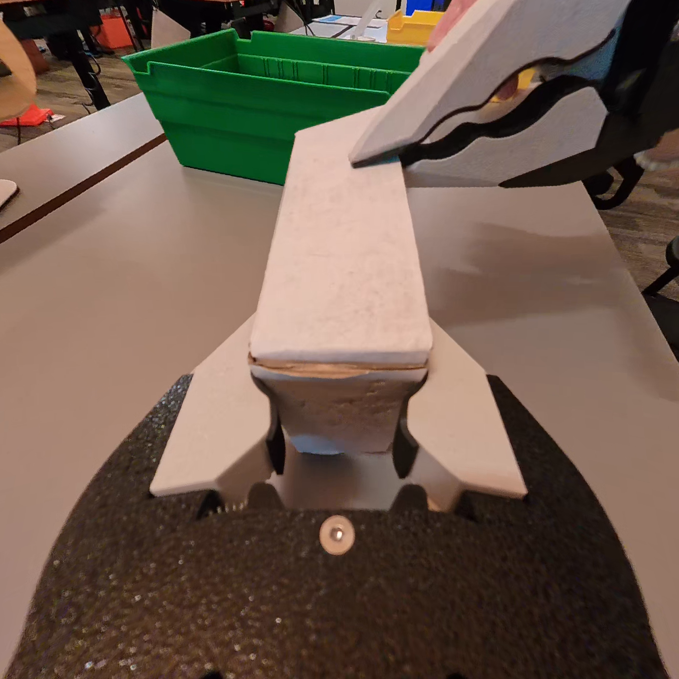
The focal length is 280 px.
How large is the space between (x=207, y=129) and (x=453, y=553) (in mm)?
418

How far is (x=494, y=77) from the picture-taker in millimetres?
98

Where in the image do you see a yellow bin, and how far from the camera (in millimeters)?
[411, 25], 529 millimeters

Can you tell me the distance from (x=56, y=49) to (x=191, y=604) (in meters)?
5.794

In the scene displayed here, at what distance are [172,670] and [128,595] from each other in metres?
0.013

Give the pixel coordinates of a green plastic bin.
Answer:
(238,99)

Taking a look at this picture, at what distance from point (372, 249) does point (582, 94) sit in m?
0.102

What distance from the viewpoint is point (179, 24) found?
231.0 centimetres

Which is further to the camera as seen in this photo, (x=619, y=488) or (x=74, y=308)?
(x=74, y=308)

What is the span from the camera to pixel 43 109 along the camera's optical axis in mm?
2459

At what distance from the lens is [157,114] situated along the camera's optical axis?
0.324 meters

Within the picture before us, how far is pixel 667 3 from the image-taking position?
93mm

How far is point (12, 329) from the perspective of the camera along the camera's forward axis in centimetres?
21.1

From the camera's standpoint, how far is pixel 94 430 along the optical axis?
6.66 inches

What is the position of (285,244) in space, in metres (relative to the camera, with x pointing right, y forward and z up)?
(-0.019, 0.101, 0.034)

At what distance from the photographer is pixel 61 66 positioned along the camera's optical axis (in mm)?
3273

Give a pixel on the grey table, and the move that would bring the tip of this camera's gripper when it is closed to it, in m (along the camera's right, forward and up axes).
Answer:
(128,294), offset (-0.174, 0.083, 0.023)

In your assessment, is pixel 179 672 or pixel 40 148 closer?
pixel 179 672

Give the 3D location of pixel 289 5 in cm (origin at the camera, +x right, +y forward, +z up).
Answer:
(-51.6, 291.6, 341.9)

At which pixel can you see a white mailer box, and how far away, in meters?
(345, 257), 0.094 meters

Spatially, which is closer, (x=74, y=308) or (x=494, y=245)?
(x=74, y=308)
